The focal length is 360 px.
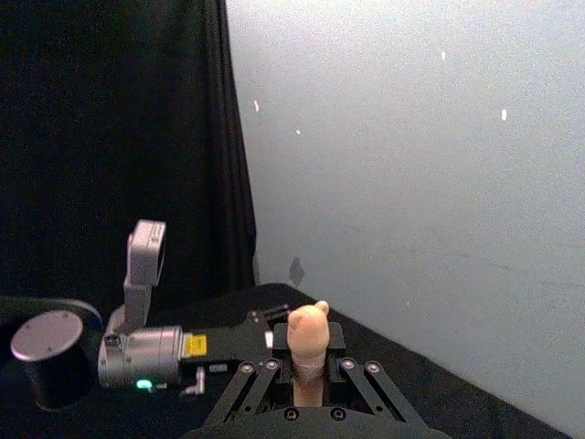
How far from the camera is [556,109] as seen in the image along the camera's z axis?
0.37m

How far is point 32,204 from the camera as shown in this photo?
0.82 m

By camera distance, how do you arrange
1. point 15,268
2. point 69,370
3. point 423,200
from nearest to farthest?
point 69,370, point 423,200, point 15,268

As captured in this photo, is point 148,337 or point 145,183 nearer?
point 148,337

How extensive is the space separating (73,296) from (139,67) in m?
0.59

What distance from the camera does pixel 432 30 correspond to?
46.8cm

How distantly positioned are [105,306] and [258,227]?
444 millimetres

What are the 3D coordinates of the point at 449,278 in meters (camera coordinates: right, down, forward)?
(0.225, 0.083, 0.507)

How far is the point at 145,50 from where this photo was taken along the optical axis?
876mm

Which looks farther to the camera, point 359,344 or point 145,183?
point 145,183

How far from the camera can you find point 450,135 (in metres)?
0.47

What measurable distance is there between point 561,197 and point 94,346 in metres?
0.50

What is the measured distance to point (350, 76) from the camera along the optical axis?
1.997 feet

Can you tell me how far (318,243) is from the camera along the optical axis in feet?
2.51

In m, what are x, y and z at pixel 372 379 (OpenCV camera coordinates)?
(0.029, 0.057, 0.128)

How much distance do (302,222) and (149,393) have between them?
1.449 feet

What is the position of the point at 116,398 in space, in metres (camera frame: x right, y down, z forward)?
(-0.249, 0.256, 0.511)

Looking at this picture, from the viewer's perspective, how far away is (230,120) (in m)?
0.96

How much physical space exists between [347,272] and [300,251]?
164 millimetres

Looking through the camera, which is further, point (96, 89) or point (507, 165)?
point (96, 89)

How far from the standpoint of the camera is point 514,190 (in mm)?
415

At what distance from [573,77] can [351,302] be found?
19.28 inches

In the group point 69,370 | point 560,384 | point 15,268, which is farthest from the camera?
point 15,268
